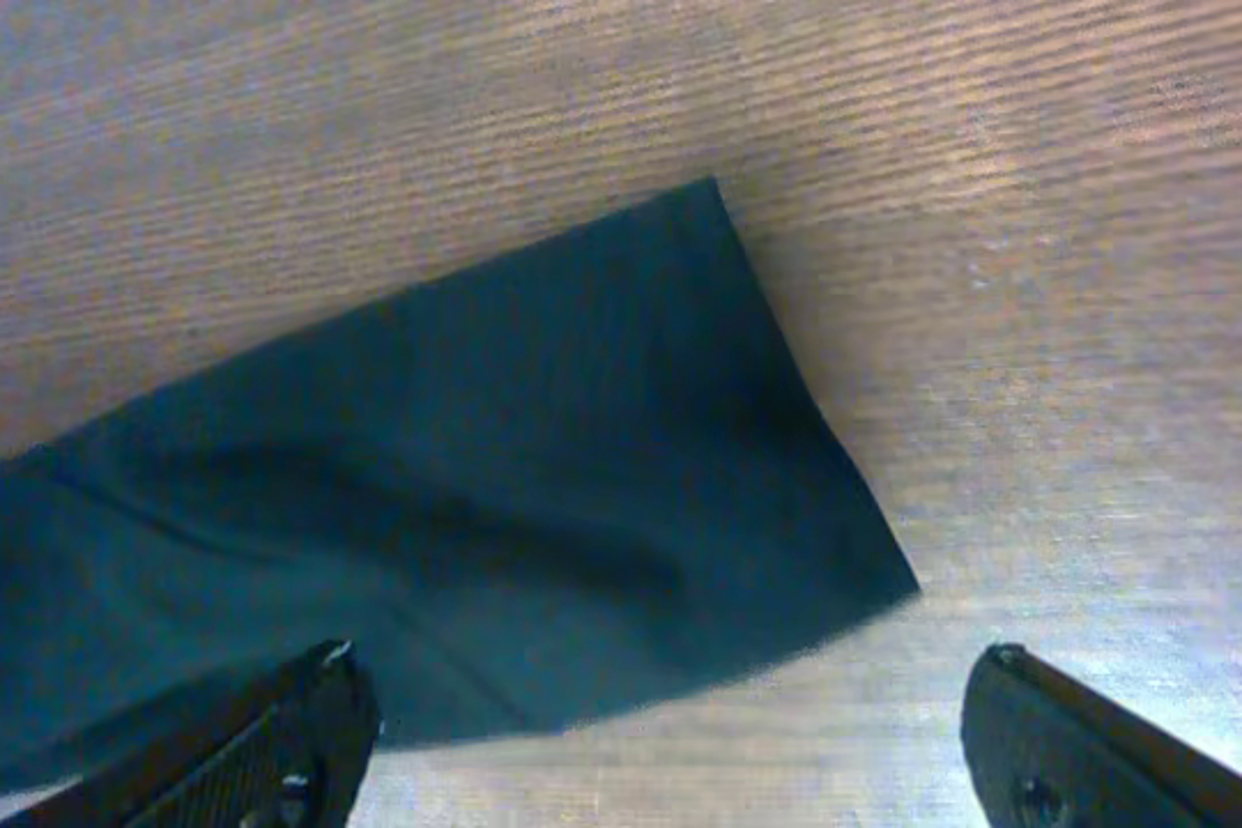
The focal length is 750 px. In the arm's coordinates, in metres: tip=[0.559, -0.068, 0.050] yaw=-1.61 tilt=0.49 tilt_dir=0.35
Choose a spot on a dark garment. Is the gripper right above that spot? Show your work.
Dark garment: at (511, 481)
Spot straight below the gripper: (719, 592)
Gap right in the image ≈ -0.044 m
Gap up in the image ≈ 0.021 m
Image right, in the arm's axes = (cos(yaw), sin(yaw)) = (cos(-1.61), sin(-1.61)) = (-0.039, -0.999)
Image up, in the arm's axes = (-sin(yaw), cos(yaw)) = (0.999, -0.039)
Move = gap right × image right + gap up × image up = -0.044 × (-0.039, -0.999) + 0.021 × (0.999, -0.039) = (0.023, 0.043) m
New position = tip + move = (0.559, -0.068) + (0.023, 0.043) = (0.582, -0.025) m
Distance to move = √(0.023² + 0.043²) = 0.049 m
Lined up (within 0.02 m)? 0.049 ≥ 0.02, so no
